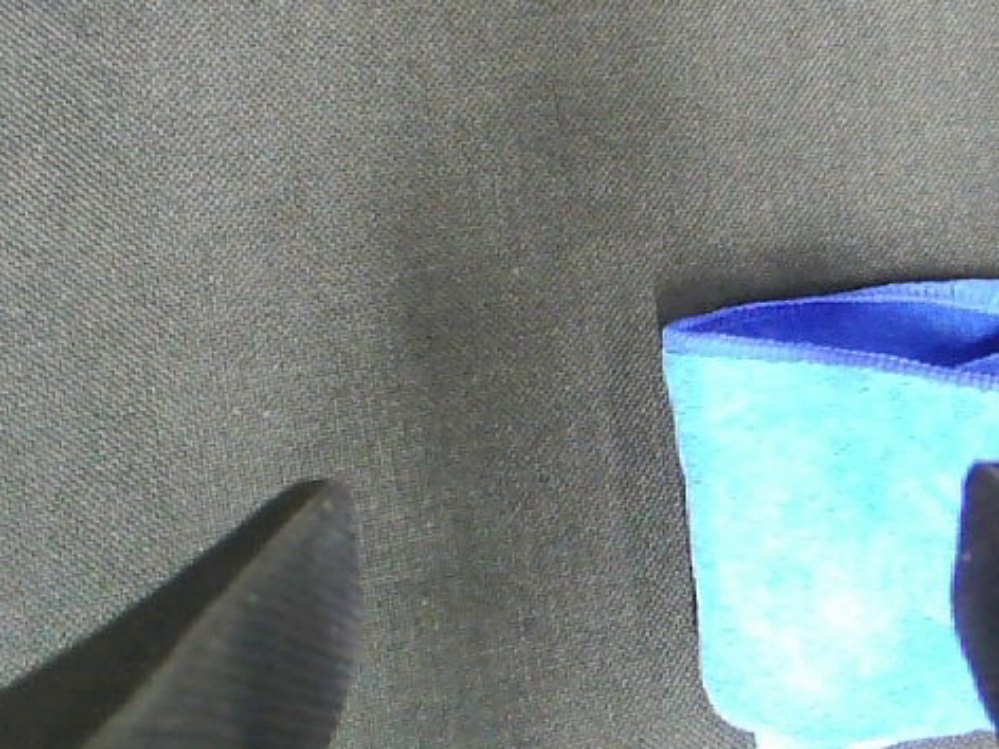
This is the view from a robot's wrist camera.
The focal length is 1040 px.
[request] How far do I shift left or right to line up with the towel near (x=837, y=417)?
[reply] From here, 5 cm right.
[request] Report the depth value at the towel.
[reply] Somewhere near 29 cm.
